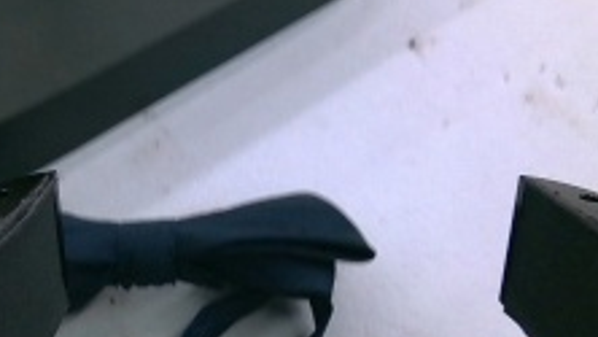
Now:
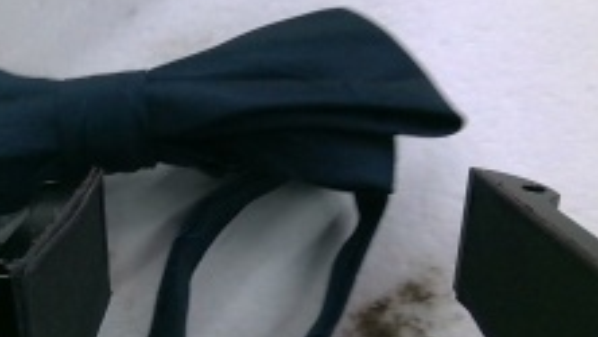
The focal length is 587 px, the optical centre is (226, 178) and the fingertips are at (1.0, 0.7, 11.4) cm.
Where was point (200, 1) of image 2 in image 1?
[214, 186]
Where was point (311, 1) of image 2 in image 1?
[289, 188]
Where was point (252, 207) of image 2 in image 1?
[241, 323]
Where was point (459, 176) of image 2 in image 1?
[392, 310]
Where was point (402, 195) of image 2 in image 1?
[350, 320]
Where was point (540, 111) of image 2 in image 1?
[449, 270]
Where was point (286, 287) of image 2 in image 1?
out of view
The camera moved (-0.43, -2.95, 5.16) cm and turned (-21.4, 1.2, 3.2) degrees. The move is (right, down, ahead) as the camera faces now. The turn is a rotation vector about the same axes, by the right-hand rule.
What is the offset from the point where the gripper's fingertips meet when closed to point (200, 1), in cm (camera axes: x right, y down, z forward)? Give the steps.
Match in image 1: (214, 186)
Lens distortion: small
Corrected for the turn = (214, 186) rotated by (21.4, -1.2, -3.2) degrees = (194, -42)
Shift in y = -42 − 1 = -43 px
Pixels from centre = -42 − 178 = -220 px
Depth = (focal length × move down − pixels from centre × move ahead) / shift = (587 × (-2.95) − (-220) × 5.16) / (-43) = (-1731.65 − (-1135.2)) / (-43) = -596.45 / (-43) = 13.9 cm
Right of the camera = (x − centre x) × depth / focal length = (200 − 226) × 13.9 / 587 = -0.6 cm
Down from the camera = (y − centre y) × depth / focal length = (1 − 178) × 13.9 / 587 = -4.2 cm
From the fingertips = (right, down, depth) − fingertips = (-0.6, -4.2, 13.9) − (1.0, 0.7, 11.4) = (-1.6, -4.9, 2.5) cm
Between the fingers? no
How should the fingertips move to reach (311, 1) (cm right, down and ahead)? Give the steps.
Match in image 1: (289, 188)
Lens distortion: small
Corrected for the turn = (289, 188) rotated by (21.4, -1.2, -3.2) degrees = (274, -44)
Shift in y = -44 − 1 = -45 px
Pixels from centre = -44 − 178 = -222 px
Depth = (focal length × move down − pixels from centre × move ahead) / shift = (587 × (-2.95) − (-222) × 5.16) / (-45) = (-1731.65 − (-1145.52)) / (-45) = -586.13 / (-45) = 13.0 cm
Right of the camera = (x − centre x) × depth / focal length = (311 − 226) × 13.0 / 587 = 1.9 cm
Down from the camera = (y − centre y) × depth / focal length = (1 − 178) × 13.0 / 587 = -3.9 cm
From the fingertips = (right, down, depth) − fingertips = (1.9, -3.9, 13.0) − (1.0, 0.7, 11.4) = (0.9, -4.6, 1.6) cm
Between the fingers? no
